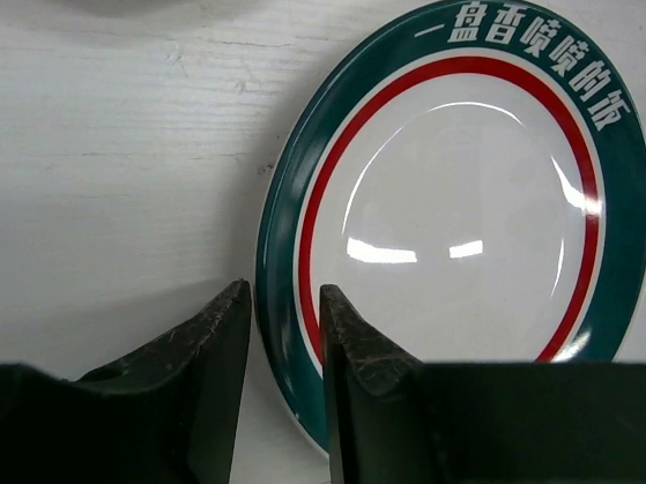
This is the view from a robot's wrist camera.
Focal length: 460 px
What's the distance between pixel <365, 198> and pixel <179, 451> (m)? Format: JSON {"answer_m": 0.124}
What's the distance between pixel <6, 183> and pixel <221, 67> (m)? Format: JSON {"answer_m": 0.076}
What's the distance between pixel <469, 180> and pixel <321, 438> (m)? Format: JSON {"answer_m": 0.121}
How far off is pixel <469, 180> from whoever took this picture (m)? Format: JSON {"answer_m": 0.197}
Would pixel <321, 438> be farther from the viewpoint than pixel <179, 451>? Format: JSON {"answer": true}
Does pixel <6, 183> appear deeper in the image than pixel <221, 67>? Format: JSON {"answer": false}
